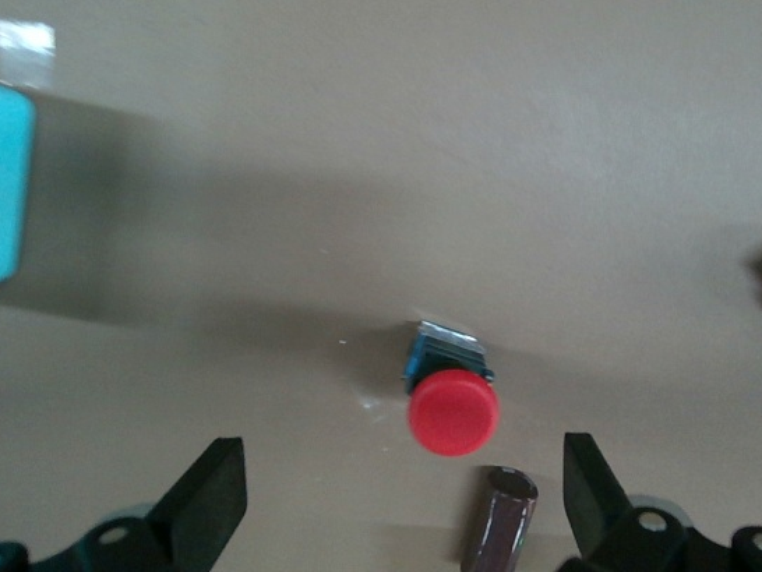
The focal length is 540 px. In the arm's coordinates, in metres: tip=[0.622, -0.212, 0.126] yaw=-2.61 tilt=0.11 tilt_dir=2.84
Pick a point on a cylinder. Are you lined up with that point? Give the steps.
Cylinder: at (498, 537)
Going straight down, the gripper lands at: (404, 318)
Gap right in the picture ≈ 0.048 m
Gap up in the picture ≈ -0.123 m
Picture right, in the arm's axes = (cos(yaw), sin(yaw)) = (cos(-2.61), sin(-2.61)) = (-0.862, -0.507)
Picture up, in the arm's axes = (-sin(yaw), cos(yaw)) = (0.507, -0.862)
Move = gap right × picture right + gap up × picture up = 0.048 × (-0.862, -0.507) + (-0.123) × (0.507, -0.862) = (-0.104, 0.082) m
Target = tip + move = (0.622, -0.212) + (-0.104, 0.082) = (0.518, -0.130) m
Distance to move = √((-0.104)² + 0.082²) = 0.132 m
Lined up (within 0.02 m)? 0.132 ≥ 0.02, so no
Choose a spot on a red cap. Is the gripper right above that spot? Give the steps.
Red cap: at (451, 413)
Going straight down, the gripper lands at: (404, 318)
Gap right in the picture ≈ 0.018 m
Gap up in the picture ≈ -0.017 m
Picture right, in the arm's axes = (cos(yaw), sin(yaw)) = (cos(-2.61), sin(-2.61)) = (-0.862, -0.507)
Picture up, in the arm's axes = (-sin(yaw), cos(yaw)) = (0.507, -0.862)
Move = gap right × picture right + gap up × picture up = 0.018 × (-0.862, -0.507) + (-0.017) × (0.507, -0.862) = (-0.024, 0.006) m
Target = tip + move = (0.622, -0.212) + (-0.024, 0.006) = (0.598, -0.206) m
Distance to move = √((-0.024)² + 0.006²) = 0.025 m
Lined up (within 0.02 m)? 0.025 ≥ 0.02, so no
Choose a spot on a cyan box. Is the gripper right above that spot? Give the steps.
Cyan box: at (3, 182)
Going straight down, the gripper lands at: (404, 318)
Gap right in the picture ≈ -0.181 m
Gap up in the picture ≈ 0.080 m
Picture right, in the arm's axes = (cos(yaw), sin(yaw)) = (cos(-2.61), sin(-2.61)) = (-0.862, -0.507)
Picture up, in the arm's axes = (-sin(yaw), cos(yaw)) = (0.507, -0.862)
Move = gap right × picture right + gap up × picture up = -0.181 × (-0.862, -0.507) + 0.080 × (0.507, -0.862) = (0.197, 0.023) m
Target = tip + move = (0.622, -0.212) + (0.197, 0.023) = (0.819, -0.189) m
Distance to move = √(0.197² + 0.023²) = 0.198 m
Lined up (within 0.02 m)? 0.198 ≥ 0.02, so no
